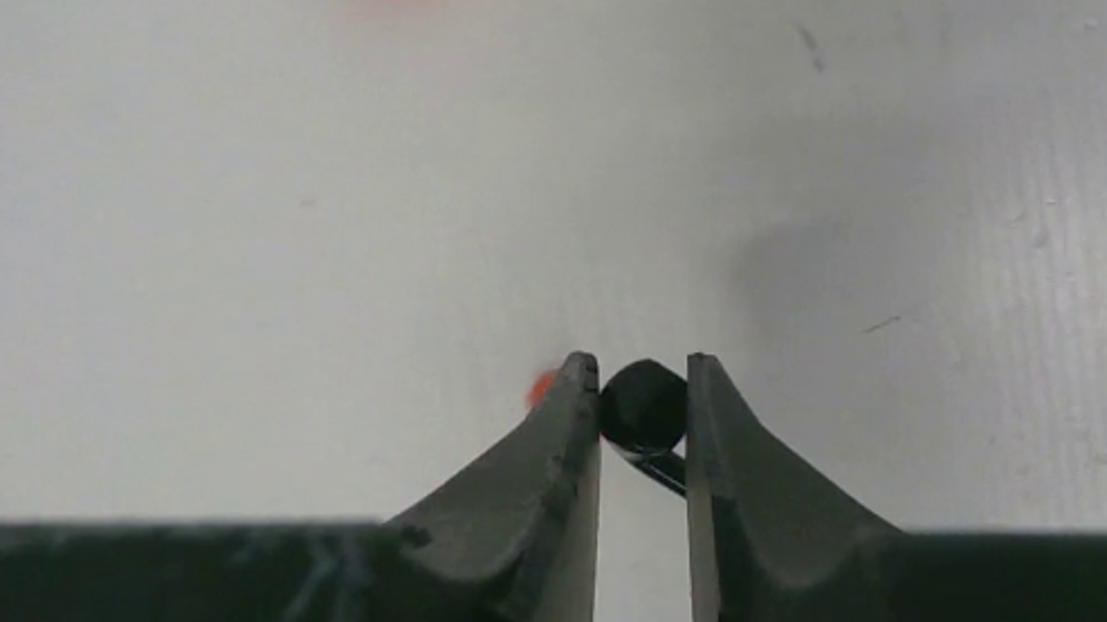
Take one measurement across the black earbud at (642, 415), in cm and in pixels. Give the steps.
Actual span ≈ 1.9 cm
Edges: (640, 471), (644, 361)
Span in pixels = √((644 - 640)² + (471 - 361)²) = 110 px
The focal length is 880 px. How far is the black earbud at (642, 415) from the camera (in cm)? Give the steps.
Depth = focal length · actual span / span in pixels = 880 · 1.9 / 110 = 15.2 cm
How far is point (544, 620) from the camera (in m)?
0.061
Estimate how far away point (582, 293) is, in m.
0.228
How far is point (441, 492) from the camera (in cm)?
8.8
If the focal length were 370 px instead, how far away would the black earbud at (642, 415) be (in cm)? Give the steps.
Depth = focal length · actual span / span in pixels = 370 · 1.9 / 110 = 6.4 cm
